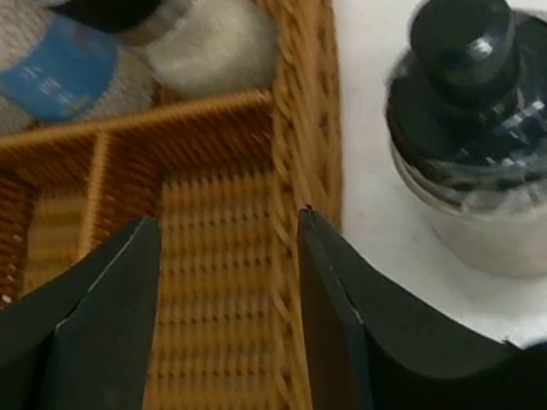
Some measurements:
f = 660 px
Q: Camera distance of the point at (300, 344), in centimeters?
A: Estimated at 23.1 centimeters.
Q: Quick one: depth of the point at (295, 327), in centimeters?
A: 23.3 centimeters or so.
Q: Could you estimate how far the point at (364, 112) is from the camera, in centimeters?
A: The point at (364, 112) sits about 32.1 centimeters away.
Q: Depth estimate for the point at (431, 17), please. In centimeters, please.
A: Somewhere near 16.3 centimeters.
